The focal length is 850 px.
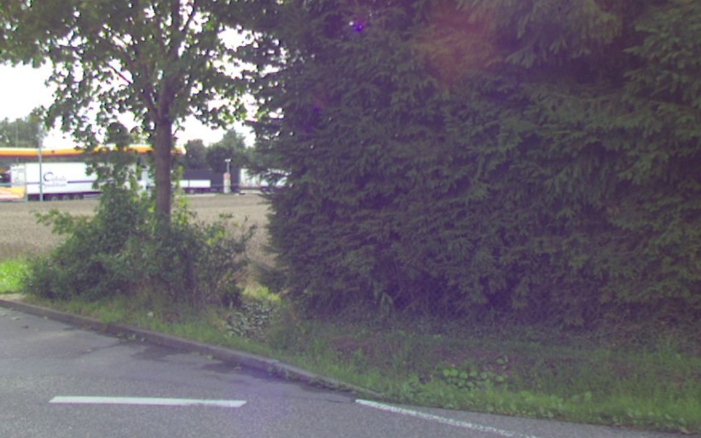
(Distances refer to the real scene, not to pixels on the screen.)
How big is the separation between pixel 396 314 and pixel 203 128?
12.5ft

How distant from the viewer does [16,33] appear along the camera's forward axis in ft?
35.1

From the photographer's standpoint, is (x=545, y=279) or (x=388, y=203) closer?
(x=545, y=279)

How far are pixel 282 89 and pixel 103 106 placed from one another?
209 inches

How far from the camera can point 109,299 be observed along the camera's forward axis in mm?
10980

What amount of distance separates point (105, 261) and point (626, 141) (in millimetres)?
5889

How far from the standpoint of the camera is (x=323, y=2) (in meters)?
8.57

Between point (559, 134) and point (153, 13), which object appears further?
point (153, 13)

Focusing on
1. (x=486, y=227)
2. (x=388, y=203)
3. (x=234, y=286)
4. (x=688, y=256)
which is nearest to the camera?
(x=688, y=256)

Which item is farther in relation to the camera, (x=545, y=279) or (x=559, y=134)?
(x=545, y=279)

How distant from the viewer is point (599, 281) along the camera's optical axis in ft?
27.4

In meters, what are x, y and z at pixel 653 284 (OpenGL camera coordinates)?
(2.72, -0.57, -8.10)

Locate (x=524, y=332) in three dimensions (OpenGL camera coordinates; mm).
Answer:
(1675, -1072, -8599)

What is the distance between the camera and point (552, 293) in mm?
8575

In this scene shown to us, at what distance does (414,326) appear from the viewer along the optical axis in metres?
9.01

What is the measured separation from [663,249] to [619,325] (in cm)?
91

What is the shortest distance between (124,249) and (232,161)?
251cm

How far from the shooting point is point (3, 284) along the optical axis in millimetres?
14408

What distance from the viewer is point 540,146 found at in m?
8.14

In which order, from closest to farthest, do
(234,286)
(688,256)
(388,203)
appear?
(688,256) < (388,203) < (234,286)

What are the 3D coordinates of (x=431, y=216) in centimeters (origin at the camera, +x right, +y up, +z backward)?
(78, 2, -848)

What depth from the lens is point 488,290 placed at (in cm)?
855

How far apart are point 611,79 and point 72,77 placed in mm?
8038
